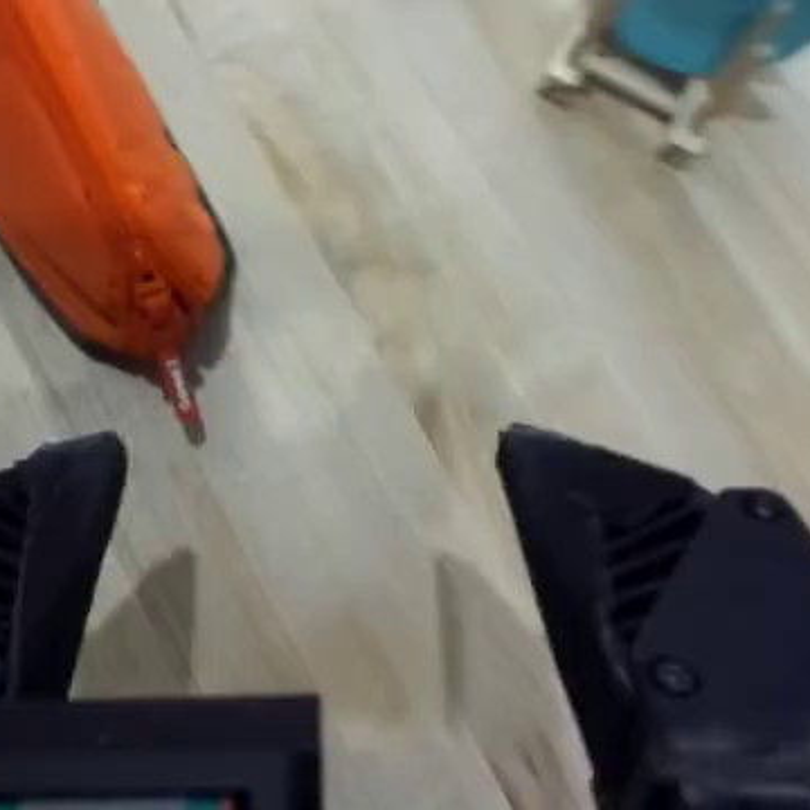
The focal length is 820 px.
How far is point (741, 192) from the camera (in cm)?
41.3
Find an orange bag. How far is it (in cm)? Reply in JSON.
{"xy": [43, 115], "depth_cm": 28.3}
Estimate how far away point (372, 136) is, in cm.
39.2
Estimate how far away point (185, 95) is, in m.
0.384
